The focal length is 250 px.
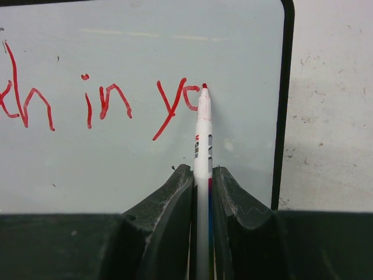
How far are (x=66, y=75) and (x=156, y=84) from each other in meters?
0.068

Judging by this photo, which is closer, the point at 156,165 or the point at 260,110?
the point at 260,110

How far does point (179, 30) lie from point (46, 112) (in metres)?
0.126

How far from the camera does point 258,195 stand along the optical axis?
0.675 ft

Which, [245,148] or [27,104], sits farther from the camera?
[27,104]

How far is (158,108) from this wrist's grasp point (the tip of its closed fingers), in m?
0.064

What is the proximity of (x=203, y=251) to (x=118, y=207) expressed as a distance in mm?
153

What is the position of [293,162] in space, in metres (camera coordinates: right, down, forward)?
(0.125, 0.026, 0.283)

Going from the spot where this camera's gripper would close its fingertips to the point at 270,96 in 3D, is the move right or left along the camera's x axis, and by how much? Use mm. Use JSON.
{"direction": "right", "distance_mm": 47}

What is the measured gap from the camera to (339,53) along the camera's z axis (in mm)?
331

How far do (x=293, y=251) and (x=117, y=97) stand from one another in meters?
0.181

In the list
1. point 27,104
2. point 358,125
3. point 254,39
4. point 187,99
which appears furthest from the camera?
point 358,125

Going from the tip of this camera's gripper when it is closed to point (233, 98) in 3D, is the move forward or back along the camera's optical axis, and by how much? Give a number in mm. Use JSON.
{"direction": "forward", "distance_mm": 23}

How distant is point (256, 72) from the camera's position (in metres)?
0.161

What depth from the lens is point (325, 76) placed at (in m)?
0.321

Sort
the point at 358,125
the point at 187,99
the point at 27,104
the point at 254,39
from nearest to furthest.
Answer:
the point at 254,39 < the point at 187,99 < the point at 27,104 < the point at 358,125

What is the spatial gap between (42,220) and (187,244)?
0.255 ft

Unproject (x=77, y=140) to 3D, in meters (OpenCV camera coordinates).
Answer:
(-0.088, 0.001, 0.214)

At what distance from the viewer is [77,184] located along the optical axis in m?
0.235

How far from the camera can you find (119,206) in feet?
0.786

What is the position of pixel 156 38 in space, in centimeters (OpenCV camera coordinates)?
(-2.0, -6.6, 16.8)

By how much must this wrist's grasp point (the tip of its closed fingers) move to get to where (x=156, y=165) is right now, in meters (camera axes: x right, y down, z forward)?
(-0.034, 0.003, 0.062)

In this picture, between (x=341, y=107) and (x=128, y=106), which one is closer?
(x=128, y=106)

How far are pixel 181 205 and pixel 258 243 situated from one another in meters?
0.050

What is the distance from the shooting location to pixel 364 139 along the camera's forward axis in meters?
0.280

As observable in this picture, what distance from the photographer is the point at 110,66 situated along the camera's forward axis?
182mm

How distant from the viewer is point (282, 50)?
0.500 feet
